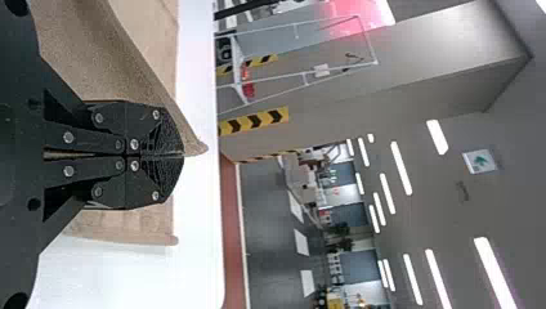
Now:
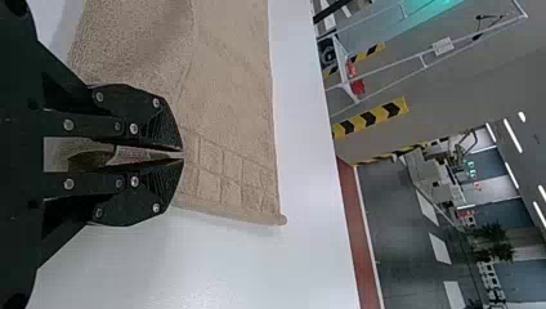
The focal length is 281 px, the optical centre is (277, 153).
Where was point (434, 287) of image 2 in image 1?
[293, 275]
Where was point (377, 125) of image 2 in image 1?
[261, 128]
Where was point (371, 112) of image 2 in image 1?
[257, 116]
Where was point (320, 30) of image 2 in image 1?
[220, 27]
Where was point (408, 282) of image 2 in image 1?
[272, 272]
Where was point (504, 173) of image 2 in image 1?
[354, 181]
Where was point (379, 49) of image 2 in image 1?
[272, 59]
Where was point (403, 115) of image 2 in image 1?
[284, 123]
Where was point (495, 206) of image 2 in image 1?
[345, 208]
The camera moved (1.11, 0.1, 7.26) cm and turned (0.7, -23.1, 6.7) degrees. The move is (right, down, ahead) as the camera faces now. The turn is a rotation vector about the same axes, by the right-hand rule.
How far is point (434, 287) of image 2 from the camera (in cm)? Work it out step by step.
Same point in image 1: (293, 275)
Lens distortion: small
With the camera's turn undone = (293, 275) rotated by (-0.7, 23.1, -6.7) degrees = (434, 285)
Disparity in y = 285 - 287 = -2 px, too small to triangulate
Depth ≈ 465.2 cm
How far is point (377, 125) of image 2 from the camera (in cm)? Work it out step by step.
Same point in image 1: (261, 128)
Lens distortion: small
With the camera's turn undone = (261, 128) rotated by (-0.7, 23.1, -6.7) degrees = (375, 125)
Disparity in x = 375 - 377 = -2 px, too small to triangulate
Depth ≈ 236.4 cm
